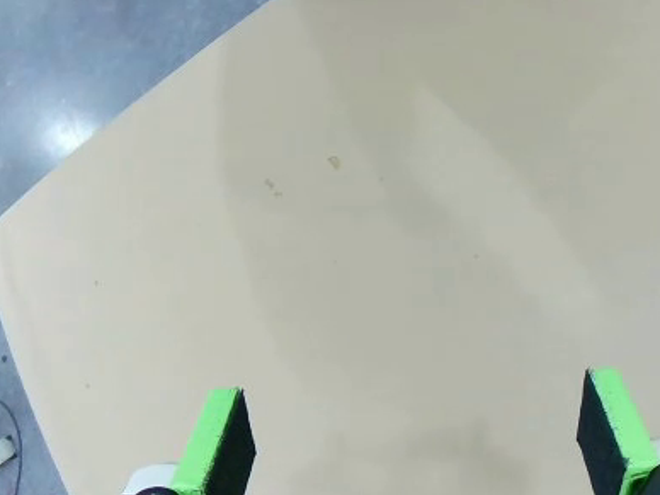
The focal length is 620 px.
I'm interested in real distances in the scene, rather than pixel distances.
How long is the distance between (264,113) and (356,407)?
0.263m

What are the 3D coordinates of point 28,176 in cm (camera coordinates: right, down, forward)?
(-95.2, -20.9, 177.2)

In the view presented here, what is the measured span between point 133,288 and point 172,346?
0.068m

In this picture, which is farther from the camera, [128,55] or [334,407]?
[128,55]

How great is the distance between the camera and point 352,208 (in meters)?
0.485

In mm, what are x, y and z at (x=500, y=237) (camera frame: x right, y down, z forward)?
(126, -6, 444)

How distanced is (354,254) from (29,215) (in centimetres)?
35.5

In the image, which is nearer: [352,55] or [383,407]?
[383,407]

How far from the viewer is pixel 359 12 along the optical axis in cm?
52.6

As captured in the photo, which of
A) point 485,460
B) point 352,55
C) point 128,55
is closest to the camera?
point 485,460

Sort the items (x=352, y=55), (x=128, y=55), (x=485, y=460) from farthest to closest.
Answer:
1. (x=128, y=55)
2. (x=352, y=55)
3. (x=485, y=460)

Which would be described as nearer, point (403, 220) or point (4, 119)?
point (403, 220)

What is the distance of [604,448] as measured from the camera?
0.105 metres

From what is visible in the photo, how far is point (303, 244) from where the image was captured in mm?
491

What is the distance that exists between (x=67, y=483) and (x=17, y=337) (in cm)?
15.5

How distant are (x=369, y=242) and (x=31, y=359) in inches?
13.90

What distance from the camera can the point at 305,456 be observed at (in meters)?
0.452

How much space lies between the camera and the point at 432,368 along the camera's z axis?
0.438 m

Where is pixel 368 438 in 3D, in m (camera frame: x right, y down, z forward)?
(0.027, 0.141, 0.441)

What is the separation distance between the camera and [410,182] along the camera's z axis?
0.475 meters

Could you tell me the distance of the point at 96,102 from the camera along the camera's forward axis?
5.751ft

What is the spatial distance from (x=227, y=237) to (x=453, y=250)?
189mm

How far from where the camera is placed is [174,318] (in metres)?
0.513
